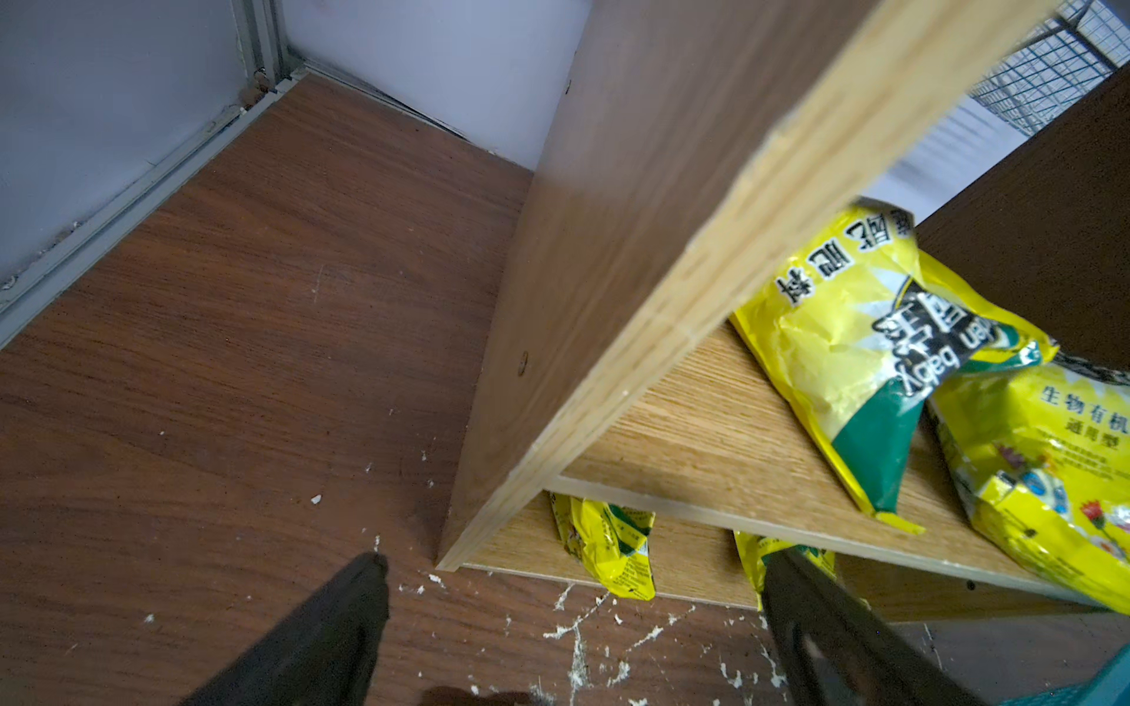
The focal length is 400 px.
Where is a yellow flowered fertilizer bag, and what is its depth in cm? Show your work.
Position in the image: (861, 325)
Edge pixels: (813, 438), (956, 276)
Apparent size = √((956 - 813)² + (438 - 276)²) = 216 px
Real size ≈ 6.7 cm
Distance = focal length × real size / apparent size = 400 × 6.7 / 216 = 12.4 cm
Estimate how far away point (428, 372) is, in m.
0.287
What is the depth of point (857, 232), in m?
0.135
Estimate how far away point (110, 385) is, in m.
0.215
